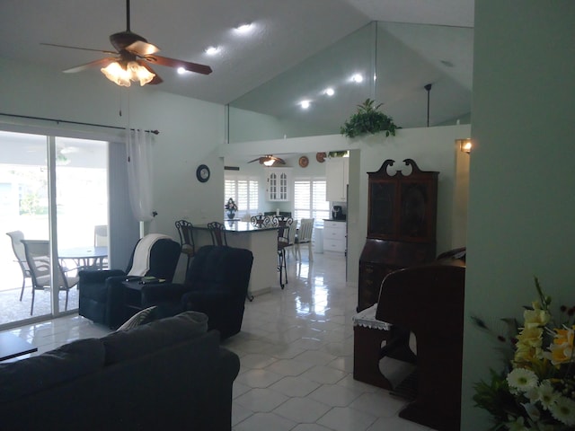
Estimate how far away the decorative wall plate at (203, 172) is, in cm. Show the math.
Edge pixels: (203, 164), (203, 183)
Actual size ≈ 32.0 cm
Size in pixels = 183 - 164 = 19 px
Focal length ≈ 410 px
Distance = focal length · actual size / size in pixels = 410 · 32.0 / 19 = 690.5 cm
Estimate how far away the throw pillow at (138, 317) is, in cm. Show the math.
Edge pixels: (120, 331), (154, 306)
Actual size ≈ 24.5 cm
Size in pixels = √((154 - 120)² + (331 - 306)²) = 42 px
Distance = focal length · actual size / size in pixels = 410 · 24.5 / 42 = 239.2 cm
